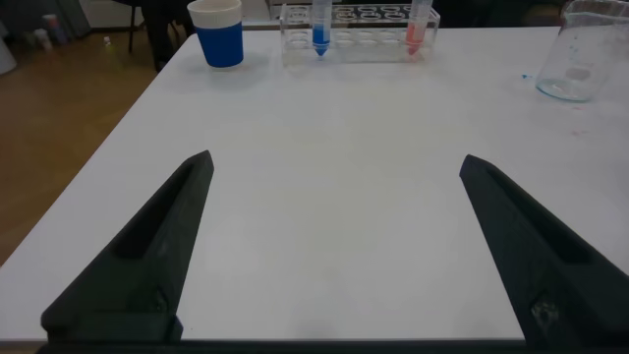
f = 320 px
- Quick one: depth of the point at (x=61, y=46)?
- 253.5 cm or so.
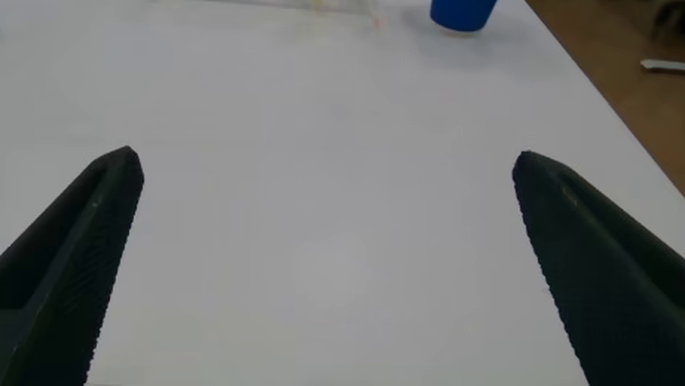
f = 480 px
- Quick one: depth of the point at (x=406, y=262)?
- 28.3 cm or so.
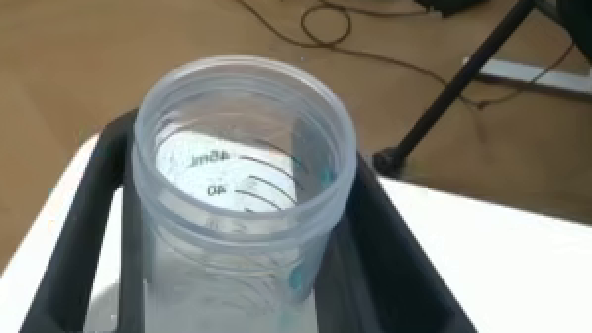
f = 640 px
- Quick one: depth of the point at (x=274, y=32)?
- 161.5 cm or so.
